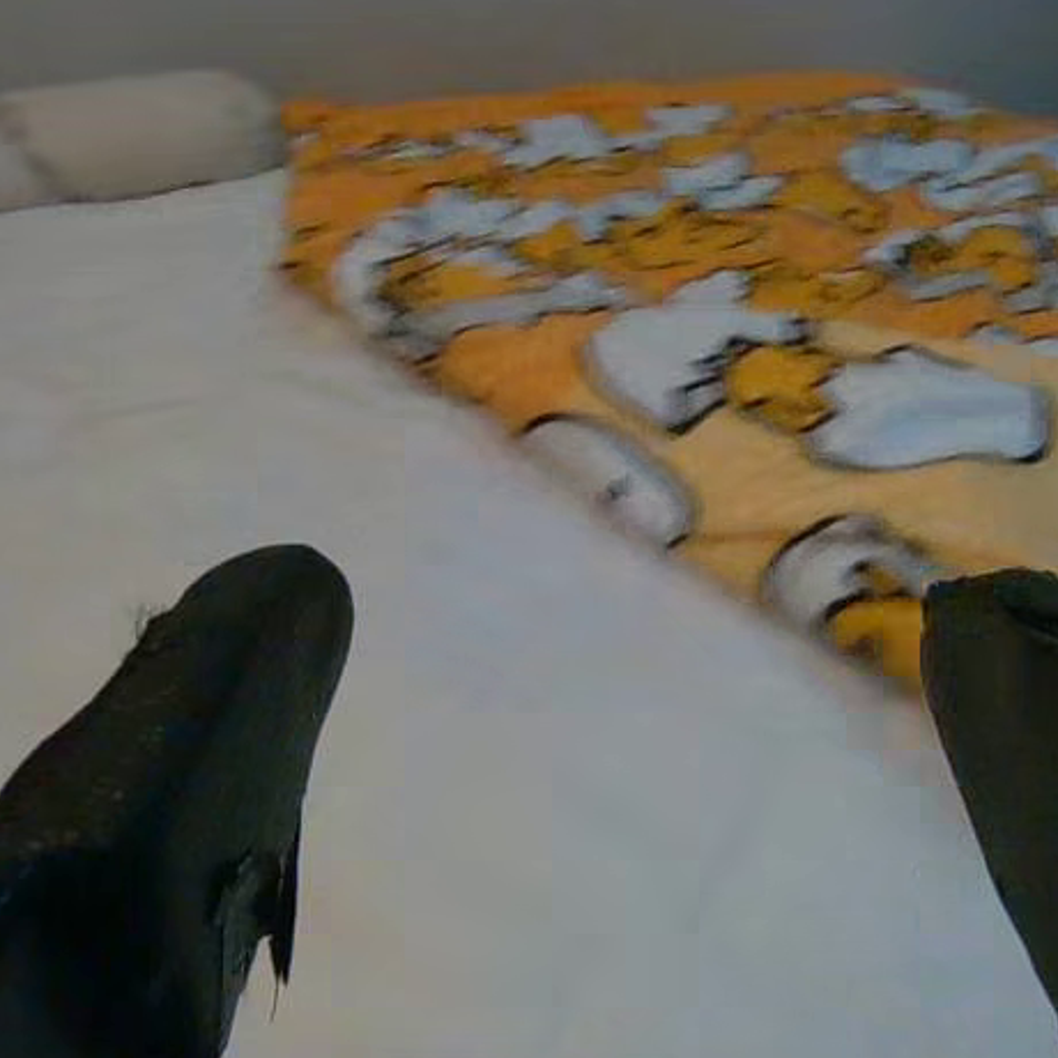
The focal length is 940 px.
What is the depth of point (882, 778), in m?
0.343
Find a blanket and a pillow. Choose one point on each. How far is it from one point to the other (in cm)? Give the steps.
Blanket: at (856, 339), depth ≈ 53.7 cm
Pillow: at (129, 136), depth ≈ 99.5 cm
Gap across the image ≈ 70.8 cm
Depth gap = 99.5 - 53.7 = 45.8 cm
Straight-line distance = √(gap across the image² + depth gap²) = √(70.8² + 45.8²) = 84.3 cm
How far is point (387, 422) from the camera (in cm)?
57.9
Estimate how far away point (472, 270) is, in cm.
65.7
